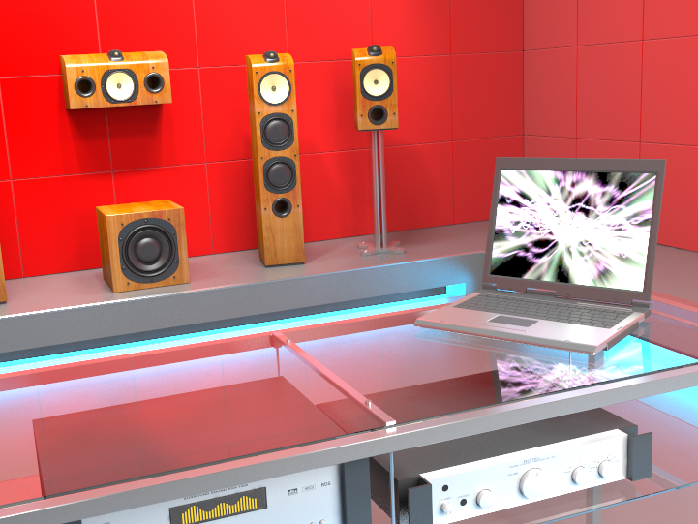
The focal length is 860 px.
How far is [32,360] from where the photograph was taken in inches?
148

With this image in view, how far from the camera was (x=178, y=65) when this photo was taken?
14.5 feet

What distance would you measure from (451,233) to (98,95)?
209 centimetres

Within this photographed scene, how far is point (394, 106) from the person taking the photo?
432cm

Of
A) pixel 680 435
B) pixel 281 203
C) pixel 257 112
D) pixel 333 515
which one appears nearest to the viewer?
pixel 333 515

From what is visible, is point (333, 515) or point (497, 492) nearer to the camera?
point (333, 515)

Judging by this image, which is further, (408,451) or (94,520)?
(408,451)

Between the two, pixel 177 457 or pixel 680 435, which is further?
pixel 680 435

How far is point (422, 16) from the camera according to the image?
4.92 m

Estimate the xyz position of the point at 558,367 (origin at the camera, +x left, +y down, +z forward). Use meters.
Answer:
(-0.33, 0.17, 1.37)

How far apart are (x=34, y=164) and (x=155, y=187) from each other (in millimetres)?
621

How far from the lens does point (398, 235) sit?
4.96 m

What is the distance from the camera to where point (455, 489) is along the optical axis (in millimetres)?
1284

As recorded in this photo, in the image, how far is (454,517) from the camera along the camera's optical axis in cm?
129

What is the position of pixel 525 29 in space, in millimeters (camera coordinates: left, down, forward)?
(-1044, -1382, 5183)

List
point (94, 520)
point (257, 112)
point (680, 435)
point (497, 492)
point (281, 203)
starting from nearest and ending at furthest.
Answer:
point (94, 520)
point (497, 492)
point (680, 435)
point (257, 112)
point (281, 203)

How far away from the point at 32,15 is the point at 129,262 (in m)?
1.33

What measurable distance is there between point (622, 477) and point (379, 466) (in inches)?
16.0

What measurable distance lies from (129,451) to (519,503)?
61 centimetres

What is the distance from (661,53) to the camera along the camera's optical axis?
13.9 feet

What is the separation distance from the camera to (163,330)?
4025 mm

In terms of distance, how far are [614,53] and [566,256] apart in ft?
10.4

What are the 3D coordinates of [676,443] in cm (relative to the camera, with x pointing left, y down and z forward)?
(-58, 32, 158)
